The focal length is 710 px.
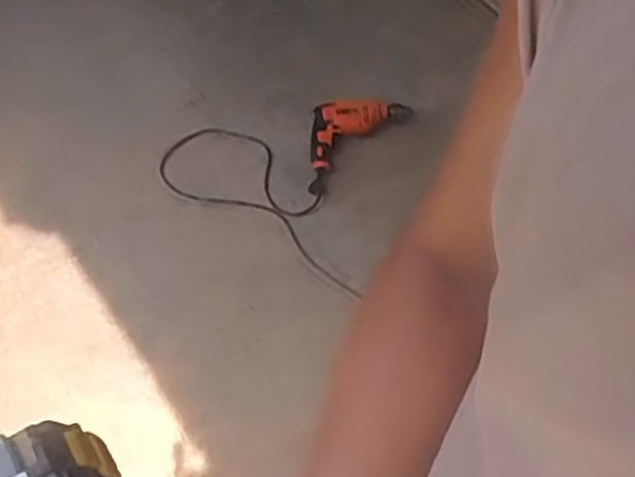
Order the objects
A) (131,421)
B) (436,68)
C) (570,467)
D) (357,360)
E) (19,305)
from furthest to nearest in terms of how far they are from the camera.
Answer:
(436,68)
(19,305)
(131,421)
(357,360)
(570,467)

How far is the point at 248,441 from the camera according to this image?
1381 millimetres

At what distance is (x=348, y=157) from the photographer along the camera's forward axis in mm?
1696

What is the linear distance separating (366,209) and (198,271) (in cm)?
40.5

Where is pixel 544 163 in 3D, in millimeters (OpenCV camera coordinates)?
(78, -26, 242)

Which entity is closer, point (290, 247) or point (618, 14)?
point (618, 14)

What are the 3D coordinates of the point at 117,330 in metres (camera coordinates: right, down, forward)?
(-0.416, 0.191, 1.495)

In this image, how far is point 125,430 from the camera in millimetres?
1417

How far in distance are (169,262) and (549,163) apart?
1.396 metres

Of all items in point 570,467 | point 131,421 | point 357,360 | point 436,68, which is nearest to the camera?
point 570,467

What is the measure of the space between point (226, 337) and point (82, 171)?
558 millimetres

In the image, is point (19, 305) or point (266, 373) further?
point (19, 305)

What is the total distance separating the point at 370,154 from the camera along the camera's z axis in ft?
5.614

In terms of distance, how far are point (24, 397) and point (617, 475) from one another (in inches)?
58.02

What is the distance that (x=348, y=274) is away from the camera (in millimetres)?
1558

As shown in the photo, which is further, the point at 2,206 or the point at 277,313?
the point at 2,206

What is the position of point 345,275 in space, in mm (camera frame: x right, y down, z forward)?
(62, 80, 1555)

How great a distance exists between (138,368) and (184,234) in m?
0.327

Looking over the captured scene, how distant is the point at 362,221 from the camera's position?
5.326 ft

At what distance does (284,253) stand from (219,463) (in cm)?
45.2

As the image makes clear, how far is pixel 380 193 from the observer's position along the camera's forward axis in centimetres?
168.5

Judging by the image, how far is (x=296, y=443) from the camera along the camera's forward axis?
1.380m

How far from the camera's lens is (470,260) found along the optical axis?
405 millimetres
